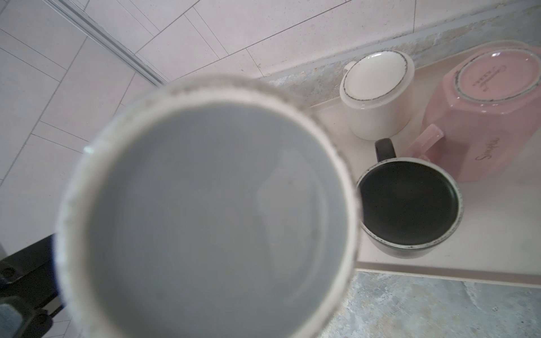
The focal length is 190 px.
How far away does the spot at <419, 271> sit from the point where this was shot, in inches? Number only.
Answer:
8.8
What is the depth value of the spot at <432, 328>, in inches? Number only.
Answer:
8.0
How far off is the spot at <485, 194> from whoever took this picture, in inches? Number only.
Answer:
8.4
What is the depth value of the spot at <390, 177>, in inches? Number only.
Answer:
7.3
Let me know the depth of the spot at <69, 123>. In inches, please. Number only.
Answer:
22.0
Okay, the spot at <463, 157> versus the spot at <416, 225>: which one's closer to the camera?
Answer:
spot at <416, 225>
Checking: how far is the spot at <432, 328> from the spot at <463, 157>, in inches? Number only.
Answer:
6.8
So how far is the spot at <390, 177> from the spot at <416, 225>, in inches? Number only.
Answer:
1.8
